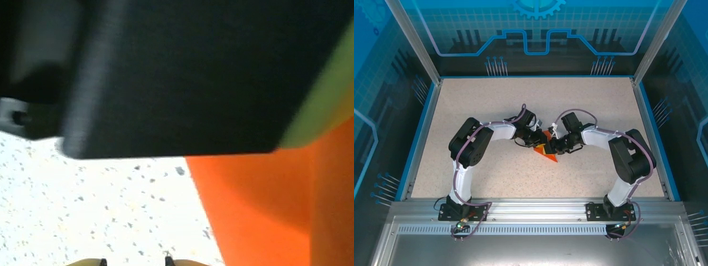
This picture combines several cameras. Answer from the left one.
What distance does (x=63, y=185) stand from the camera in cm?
19.6

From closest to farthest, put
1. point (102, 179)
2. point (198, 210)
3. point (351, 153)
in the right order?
point (351, 153)
point (198, 210)
point (102, 179)

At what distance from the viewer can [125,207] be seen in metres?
0.164

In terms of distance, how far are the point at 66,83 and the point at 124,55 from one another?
0.60 inches

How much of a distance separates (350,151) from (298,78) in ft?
0.175

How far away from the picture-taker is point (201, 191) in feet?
0.439

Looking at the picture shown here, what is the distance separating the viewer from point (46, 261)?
0.731ft

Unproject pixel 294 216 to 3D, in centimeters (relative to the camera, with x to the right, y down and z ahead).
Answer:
(3.4, 2.5, 11.4)

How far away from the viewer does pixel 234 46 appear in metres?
0.052

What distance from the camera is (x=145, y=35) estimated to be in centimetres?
5.0

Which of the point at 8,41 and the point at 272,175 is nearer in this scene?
the point at 8,41

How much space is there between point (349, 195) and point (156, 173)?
0.230 feet

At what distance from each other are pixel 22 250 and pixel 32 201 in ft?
0.157

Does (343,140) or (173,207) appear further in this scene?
(173,207)

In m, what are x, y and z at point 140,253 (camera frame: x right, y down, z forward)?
(-0.016, 0.053, 0.161)

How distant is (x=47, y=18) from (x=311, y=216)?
8.9 cm

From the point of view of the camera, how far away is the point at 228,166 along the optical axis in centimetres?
12.6

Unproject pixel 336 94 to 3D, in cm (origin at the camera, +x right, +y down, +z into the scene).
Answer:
(2.3, -0.6, 5.8)

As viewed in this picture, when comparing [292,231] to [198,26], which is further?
[292,231]

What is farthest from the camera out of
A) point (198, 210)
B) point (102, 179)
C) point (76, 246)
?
point (76, 246)

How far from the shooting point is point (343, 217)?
0.104 metres

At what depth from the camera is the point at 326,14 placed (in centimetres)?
5.1

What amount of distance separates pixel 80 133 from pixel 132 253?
0.122 metres
